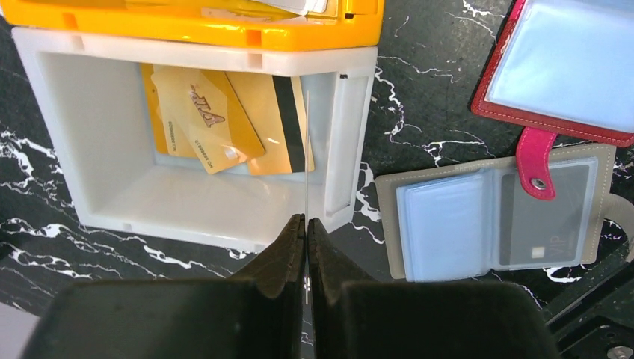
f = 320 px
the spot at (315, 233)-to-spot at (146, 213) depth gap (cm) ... 10.0
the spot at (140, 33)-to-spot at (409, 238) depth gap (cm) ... 10.7
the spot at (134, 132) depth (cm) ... 23.9
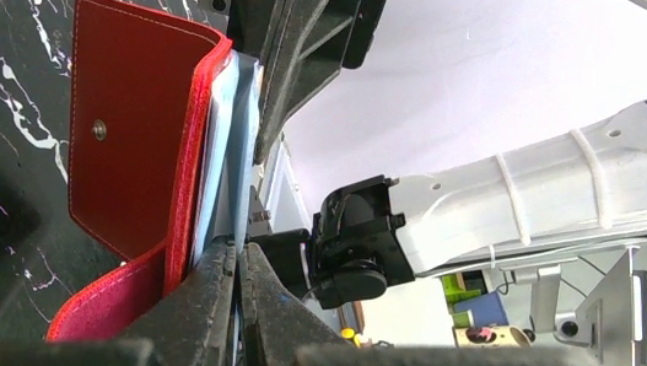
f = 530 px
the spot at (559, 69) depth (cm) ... 65.8
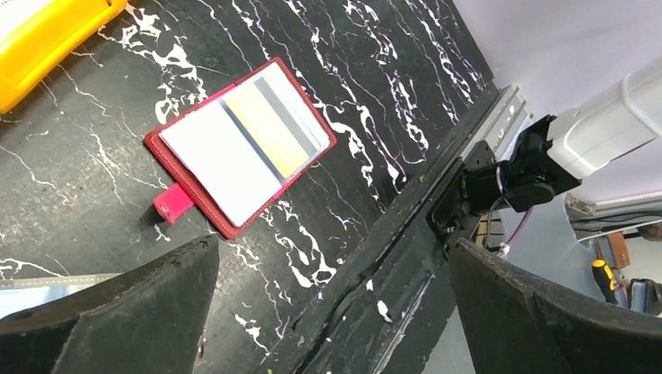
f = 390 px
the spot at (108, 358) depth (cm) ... 7.9
